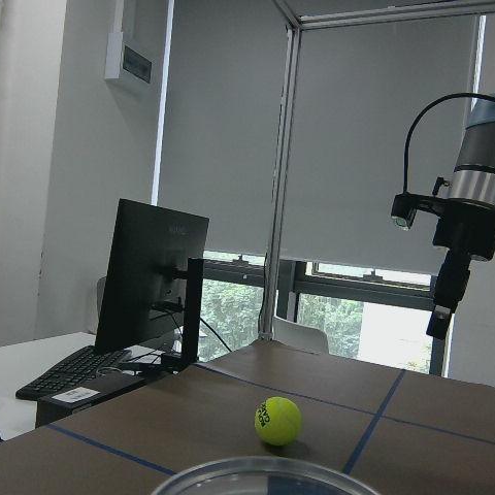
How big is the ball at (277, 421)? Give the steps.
Physical size ≈ 6.6 cm
Edge pixels: (255, 421), (301, 421)
Size in pixels = 301 - 255 = 46 px
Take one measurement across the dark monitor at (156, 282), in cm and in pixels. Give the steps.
Physical size ≈ 31.5 cm
Edge pixels: (147, 341), (169, 209)
Size in pixels = sqrt((169 - 147)^2 + (341 - 209)^2) = 134 px
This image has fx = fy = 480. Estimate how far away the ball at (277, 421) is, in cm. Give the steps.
Depth = focal length * physical size / size in pixels = 480 * 6.6 / 46 = 68.9 cm
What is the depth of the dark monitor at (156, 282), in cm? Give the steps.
Depth = focal length * physical size / size in pixels = 480 * 31.5 / 134 = 112.8 cm
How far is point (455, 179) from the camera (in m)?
0.61
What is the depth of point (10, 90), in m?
2.23
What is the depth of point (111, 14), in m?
2.40
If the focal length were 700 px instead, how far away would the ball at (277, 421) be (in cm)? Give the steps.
Depth = focal length * physical size / size in pixels = 700 * 6.6 / 46 = 100.4 cm
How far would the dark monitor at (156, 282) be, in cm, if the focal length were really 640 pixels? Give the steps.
Depth = focal length * physical size / size in pixels = 640 * 31.5 / 134 = 150.4 cm
